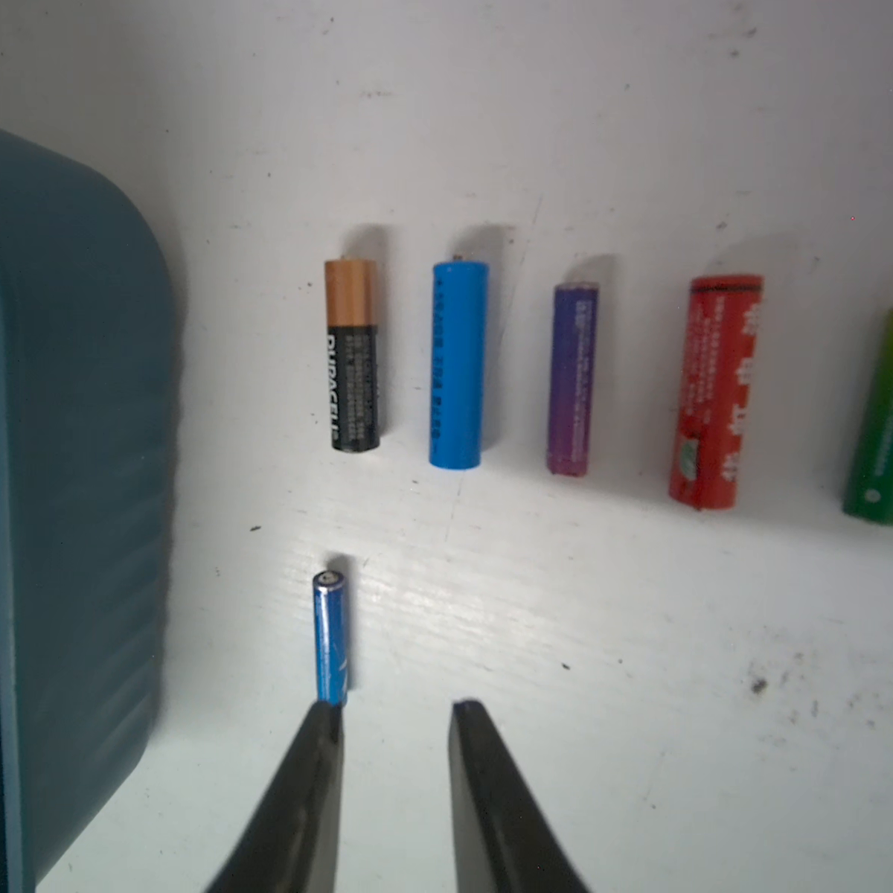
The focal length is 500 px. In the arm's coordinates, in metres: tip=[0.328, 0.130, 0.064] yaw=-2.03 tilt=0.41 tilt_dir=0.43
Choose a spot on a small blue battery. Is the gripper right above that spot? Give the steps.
Small blue battery: pixel (333, 638)
Where the gripper would land: (448, 585)
Gap right in the picture ≈ -0.035 m
Gap up in the picture ≈ -0.020 m
Picture right, in the arm's axes = (cos(yaw), sin(yaw)) = (cos(-2.03), sin(-2.03)) = (-0.443, -0.896)
Picture up, in the arm's axes = (-sin(yaw), cos(yaw)) = (0.896, -0.443)
Move = gap right * picture right + gap up * picture up = -0.035 * (-0.443, -0.896) + (-0.020) * (0.896, -0.443) = (-0.002, 0.040) m
New position = tip + move = (0.328, 0.130) + (-0.002, 0.040) = (0.326, 0.170) m
Length of the move = sqrt((-0.002)^2 + 0.040^2) = 0.040 m
Lined up (within 0.02 m)? 0.040 >= 0.02, so no
